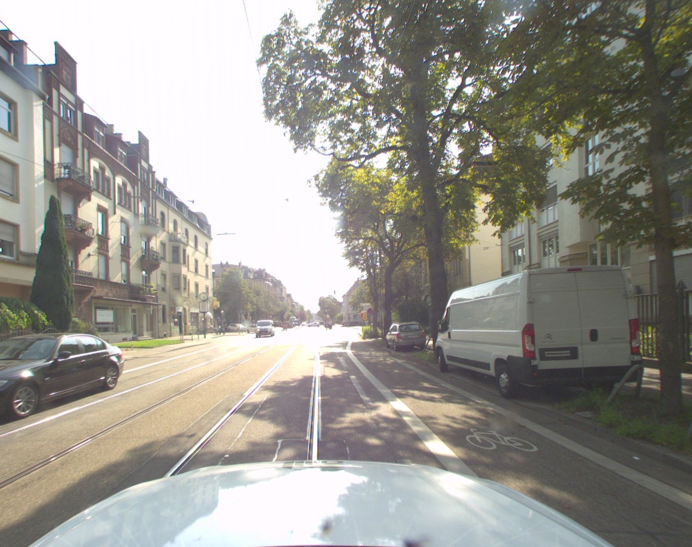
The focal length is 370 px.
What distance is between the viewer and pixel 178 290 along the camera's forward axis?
41.8 meters

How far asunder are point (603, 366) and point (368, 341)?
24.1m

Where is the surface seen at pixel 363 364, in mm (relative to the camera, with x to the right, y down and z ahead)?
(565, 3270, 13438)

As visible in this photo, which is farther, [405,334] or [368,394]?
[405,334]

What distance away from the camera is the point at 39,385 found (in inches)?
237

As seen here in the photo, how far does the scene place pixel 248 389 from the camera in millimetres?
8281

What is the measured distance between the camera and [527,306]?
716 centimetres

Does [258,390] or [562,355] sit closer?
[562,355]

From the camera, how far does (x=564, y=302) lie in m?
7.23

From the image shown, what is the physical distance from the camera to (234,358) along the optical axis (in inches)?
630

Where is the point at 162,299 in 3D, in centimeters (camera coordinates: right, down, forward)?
(-2024, 272, 3894)

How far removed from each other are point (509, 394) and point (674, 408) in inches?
100

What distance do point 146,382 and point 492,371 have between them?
8.67 m

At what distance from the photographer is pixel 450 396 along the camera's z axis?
7726mm

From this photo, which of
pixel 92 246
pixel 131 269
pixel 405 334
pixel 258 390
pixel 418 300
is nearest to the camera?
pixel 258 390

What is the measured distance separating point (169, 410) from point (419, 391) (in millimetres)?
5152

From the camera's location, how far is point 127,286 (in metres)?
31.9

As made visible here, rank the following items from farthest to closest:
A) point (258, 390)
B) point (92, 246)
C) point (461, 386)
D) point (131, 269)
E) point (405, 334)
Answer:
point (131, 269), point (92, 246), point (405, 334), point (461, 386), point (258, 390)

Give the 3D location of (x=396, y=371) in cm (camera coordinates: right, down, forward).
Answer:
(155, 308, 1177)

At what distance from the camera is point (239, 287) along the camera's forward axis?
7612 cm

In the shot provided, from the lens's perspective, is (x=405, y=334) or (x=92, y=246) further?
(x=92, y=246)

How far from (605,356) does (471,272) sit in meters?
32.6

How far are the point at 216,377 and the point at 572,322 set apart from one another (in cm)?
857
